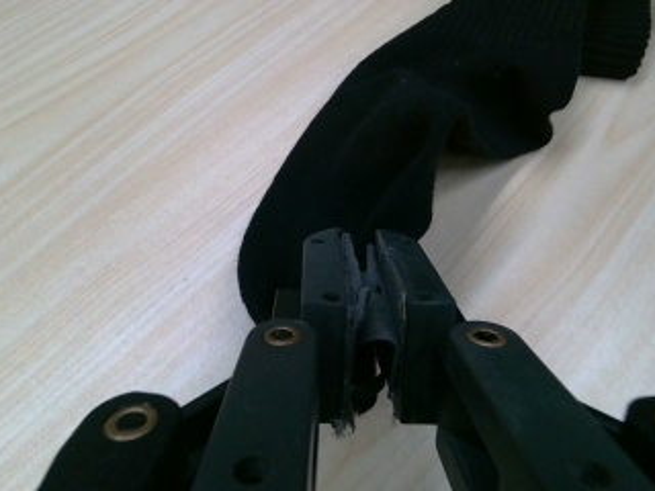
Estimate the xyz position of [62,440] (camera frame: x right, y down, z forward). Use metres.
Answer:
(-0.075, 0.055, 0.123)

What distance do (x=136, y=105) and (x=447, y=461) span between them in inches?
7.02

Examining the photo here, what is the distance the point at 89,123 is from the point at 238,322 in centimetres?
11.3

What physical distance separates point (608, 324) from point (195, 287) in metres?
0.13

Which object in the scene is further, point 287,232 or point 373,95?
point 373,95

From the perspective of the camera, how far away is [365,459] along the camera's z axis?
119 millimetres

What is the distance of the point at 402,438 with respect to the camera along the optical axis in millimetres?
121

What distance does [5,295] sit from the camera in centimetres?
14.4

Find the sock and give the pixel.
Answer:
(457, 101)

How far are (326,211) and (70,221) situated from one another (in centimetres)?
9.7

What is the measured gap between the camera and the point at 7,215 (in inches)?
6.31

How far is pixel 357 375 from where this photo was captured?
0.277 ft

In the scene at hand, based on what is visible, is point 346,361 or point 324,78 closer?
point 346,361

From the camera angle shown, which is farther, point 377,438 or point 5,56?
point 5,56

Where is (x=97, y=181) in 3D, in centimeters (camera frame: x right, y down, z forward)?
(-8.8, -2.5, 16.7)

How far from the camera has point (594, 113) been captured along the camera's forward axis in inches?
6.96

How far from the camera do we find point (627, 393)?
0.12 meters

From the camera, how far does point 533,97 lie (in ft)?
0.53
